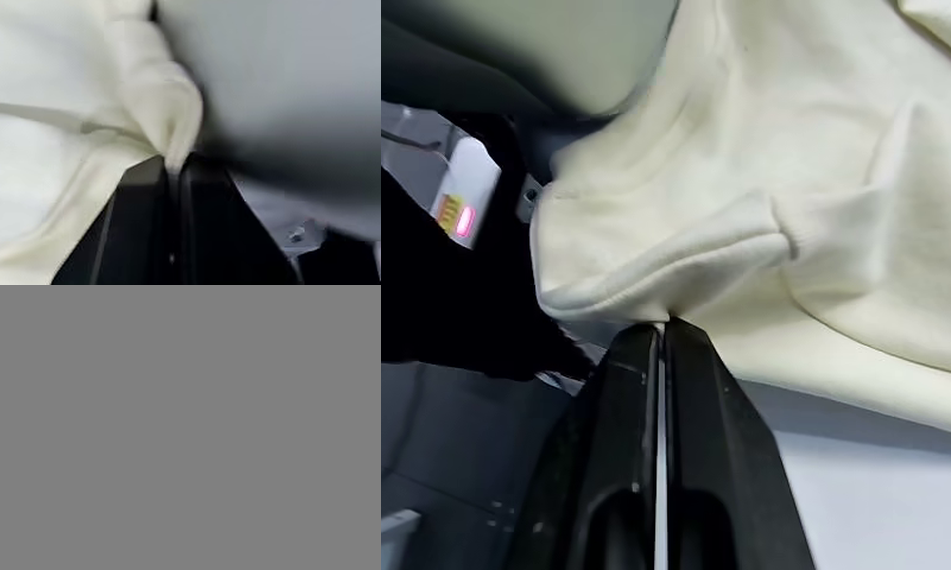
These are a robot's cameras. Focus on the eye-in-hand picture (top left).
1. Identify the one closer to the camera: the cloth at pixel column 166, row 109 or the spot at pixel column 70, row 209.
the cloth at pixel column 166, row 109
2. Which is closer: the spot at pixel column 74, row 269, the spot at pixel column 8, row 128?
the spot at pixel column 74, row 269
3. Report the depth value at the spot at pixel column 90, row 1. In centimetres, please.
about 12.9 centimetres
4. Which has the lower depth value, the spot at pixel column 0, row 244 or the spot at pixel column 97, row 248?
the spot at pixel column 97, row 248
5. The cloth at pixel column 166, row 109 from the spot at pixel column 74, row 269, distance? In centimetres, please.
about 4.3 centimetres
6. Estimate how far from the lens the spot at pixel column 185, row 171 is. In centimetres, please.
about 7.7 centimetres
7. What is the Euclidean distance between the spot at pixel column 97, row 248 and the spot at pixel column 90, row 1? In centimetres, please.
about 9.4 centimetres
